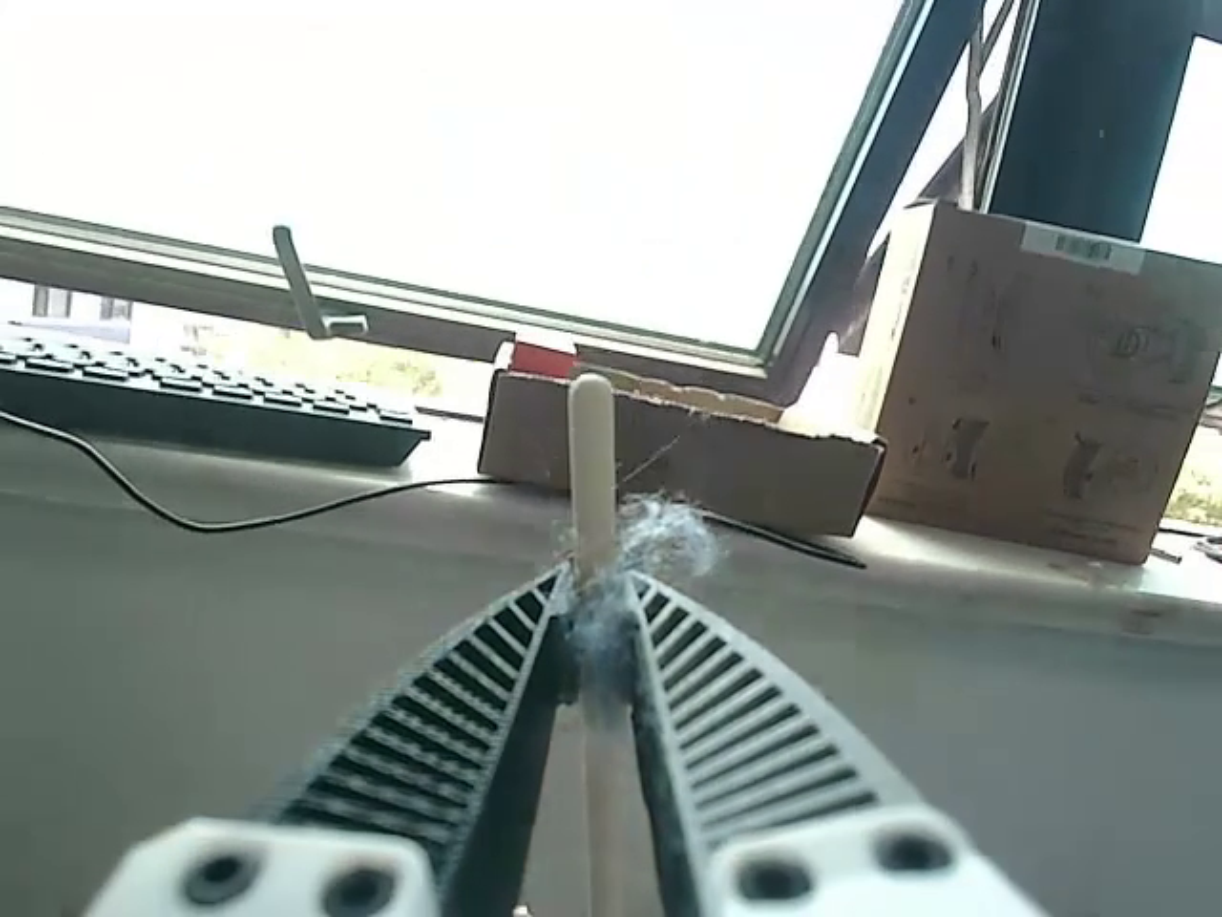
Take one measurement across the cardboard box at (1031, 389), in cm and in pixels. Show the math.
Physical size ~ 17.0 cm
Edge pixels: (1001, 538), (1065, 231)
Size in the image = sqrt((1065 - 1001)**2 + (538 - 231)**2) = 314 px
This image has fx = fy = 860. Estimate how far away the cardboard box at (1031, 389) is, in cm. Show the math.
Depth = focal length * physical size / size in the image = 860 * 17.0 / 314 = 46.6 cm
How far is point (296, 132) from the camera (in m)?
0.660
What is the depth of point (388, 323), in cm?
70.5
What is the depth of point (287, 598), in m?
0.388
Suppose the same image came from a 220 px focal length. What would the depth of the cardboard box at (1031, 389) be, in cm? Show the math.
Depth = focal length * physical size / size in the image = 220 * 17.0 / 314 = 11.9 cm
